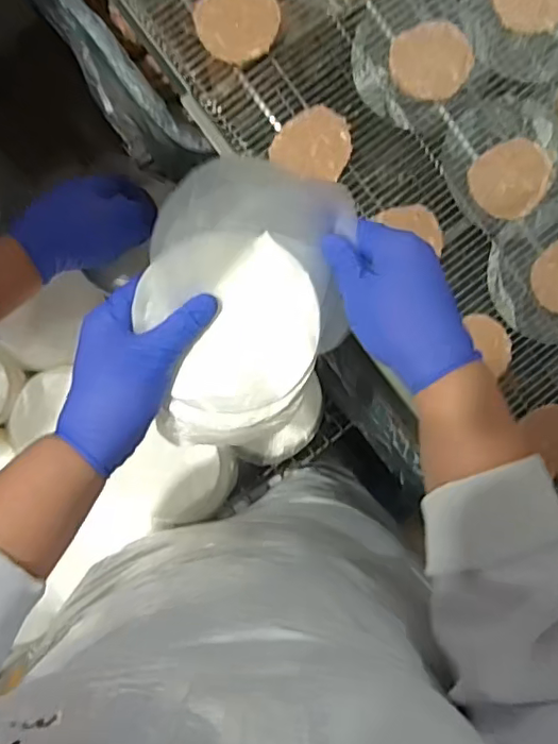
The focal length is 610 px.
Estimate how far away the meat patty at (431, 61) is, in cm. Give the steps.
Endpoints: (388, 60), (474, 60)
True span ≈ 7.6 cm
Span in the image = 474 - 388 = 86 px
Distance = focal length × true span / span in the image = 610 × 7.6 / 86 = 53.9 cm
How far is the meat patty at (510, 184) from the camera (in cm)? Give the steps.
Endpoints: (466, 177), (551, 177)
True span ≈ 7.6 cm
Span in the image = 551 - 466 = 85 px
Distance = focal length × true span / span in the image = 610 × 7.6 / 85 = 54.5 cm
